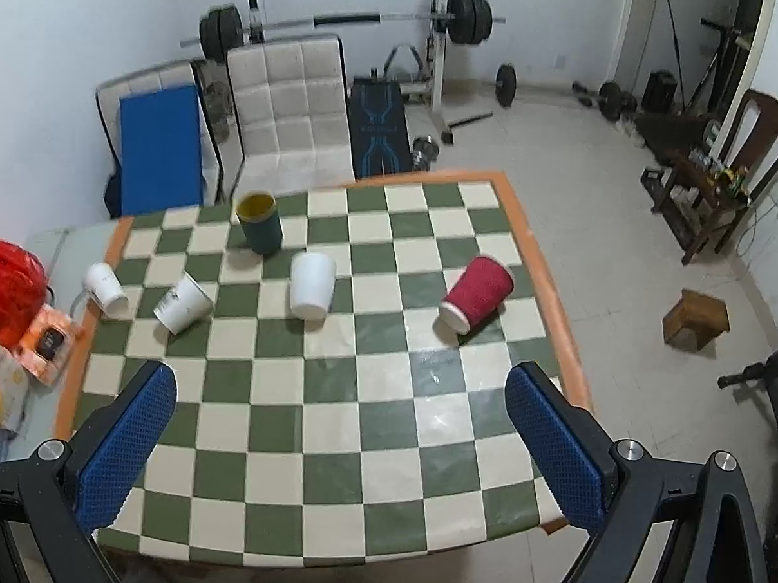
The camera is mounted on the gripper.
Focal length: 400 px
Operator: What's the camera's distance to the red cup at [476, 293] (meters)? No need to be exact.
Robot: 0.56 meters
